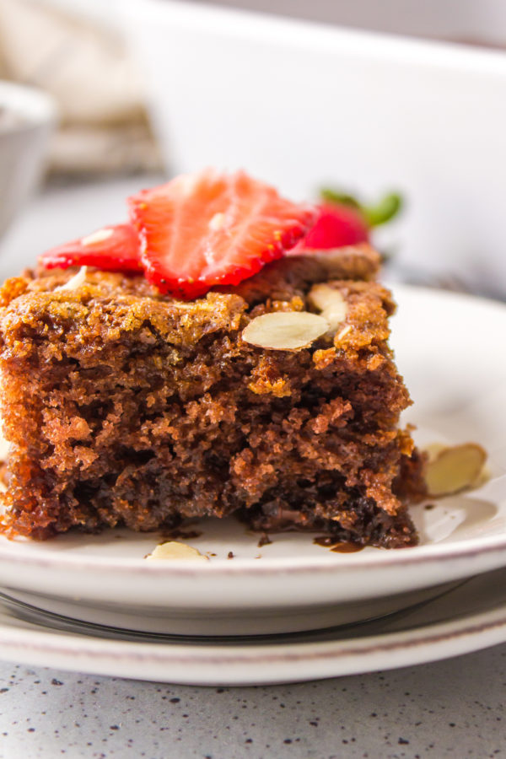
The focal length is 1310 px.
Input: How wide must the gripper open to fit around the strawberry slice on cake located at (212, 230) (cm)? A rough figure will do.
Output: around 2 cm
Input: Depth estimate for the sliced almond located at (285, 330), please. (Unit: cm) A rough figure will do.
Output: around 24 cm
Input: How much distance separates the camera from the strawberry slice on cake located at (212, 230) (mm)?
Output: around 263 mm
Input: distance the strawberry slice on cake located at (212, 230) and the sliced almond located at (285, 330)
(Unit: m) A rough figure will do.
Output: around 0.03 m
